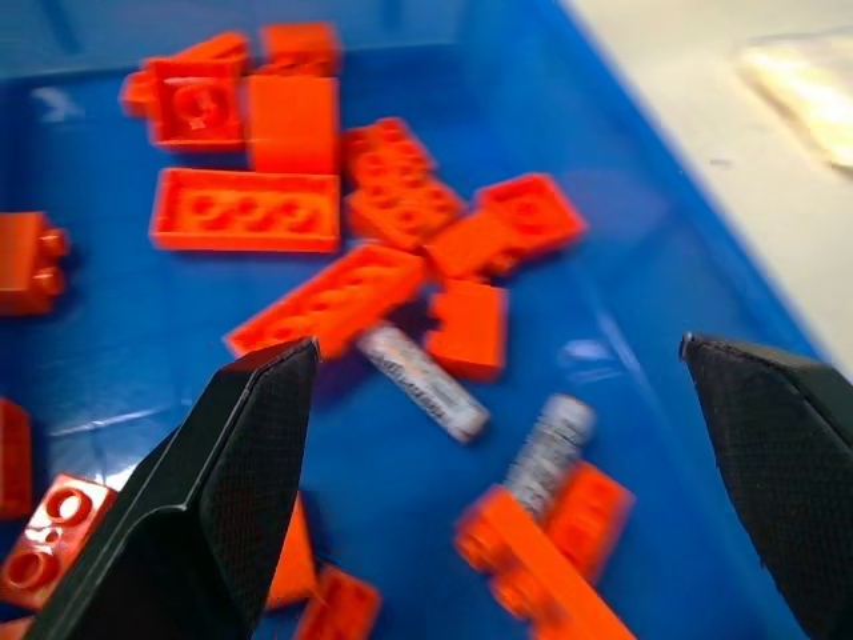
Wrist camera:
To grasp the battery located at column 387, row 346, the gripper must open about 0.013 meters.
Based on the photo, the length of the battery located at column 387, row 346 is estimated at 0.048 meters.
The camera sees the battery located at column 387, row 346 at a depth of 0.171 meters.
